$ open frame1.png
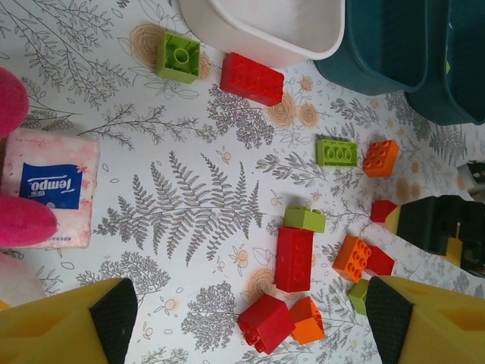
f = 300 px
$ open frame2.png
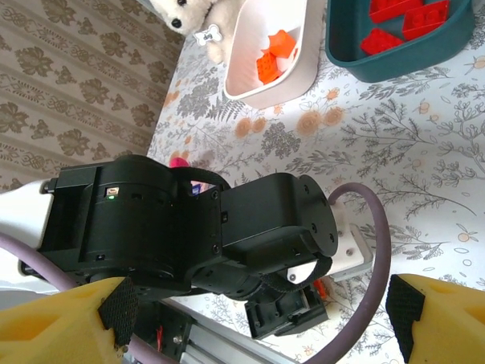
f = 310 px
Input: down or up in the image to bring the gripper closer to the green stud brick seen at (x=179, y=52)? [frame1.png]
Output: up
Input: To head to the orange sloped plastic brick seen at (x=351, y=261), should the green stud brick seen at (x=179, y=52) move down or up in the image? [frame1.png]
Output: down
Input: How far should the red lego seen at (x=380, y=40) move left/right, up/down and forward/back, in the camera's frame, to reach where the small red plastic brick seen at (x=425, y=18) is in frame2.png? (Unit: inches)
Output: right by 1.6, up by 0.5, back by 1.3
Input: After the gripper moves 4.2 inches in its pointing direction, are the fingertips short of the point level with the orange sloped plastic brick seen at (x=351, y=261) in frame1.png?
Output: yes
